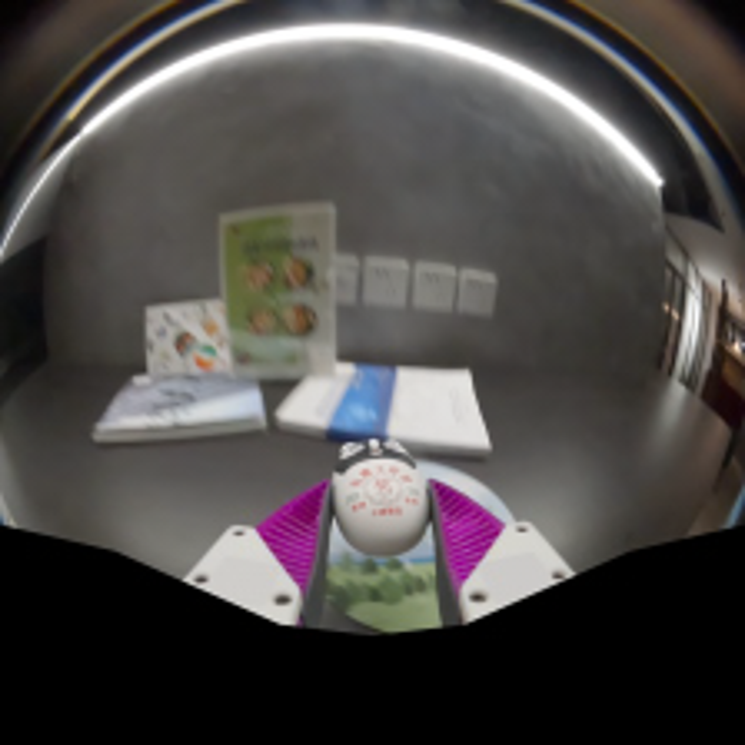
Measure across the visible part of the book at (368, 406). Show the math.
Real size ≈ 30.9 cm
Endpoints: (284, 401), (480, 413)
Size in the image = √((480 - 284)² + (413 - 401)²) = 196 px
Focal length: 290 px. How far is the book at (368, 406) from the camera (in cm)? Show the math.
Distance from the camera = focal length × real size / size in the image = 290 × 30.9 / 196 = 45.7 cm
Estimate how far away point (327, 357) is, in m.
0.540
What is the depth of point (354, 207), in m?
0.513
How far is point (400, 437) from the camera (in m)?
0.378
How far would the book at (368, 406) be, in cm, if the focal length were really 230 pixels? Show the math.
Distance from the camera = focal length × real size / size in the image = 230 × 30.9 / 196 = 36.3 cm
